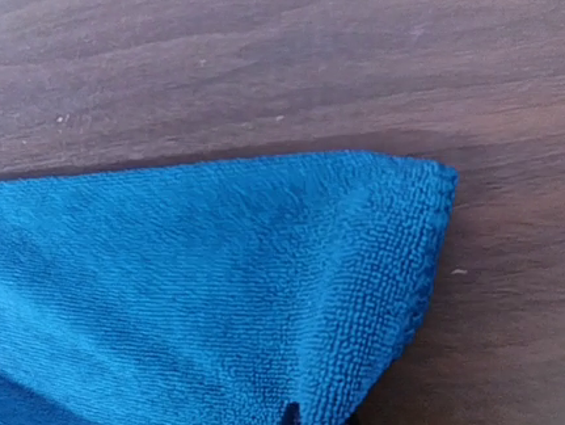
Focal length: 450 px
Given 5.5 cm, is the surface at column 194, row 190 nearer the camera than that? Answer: No.
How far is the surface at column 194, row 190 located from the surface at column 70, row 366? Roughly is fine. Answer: 7 cm.
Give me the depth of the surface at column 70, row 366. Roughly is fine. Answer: 12 cm.
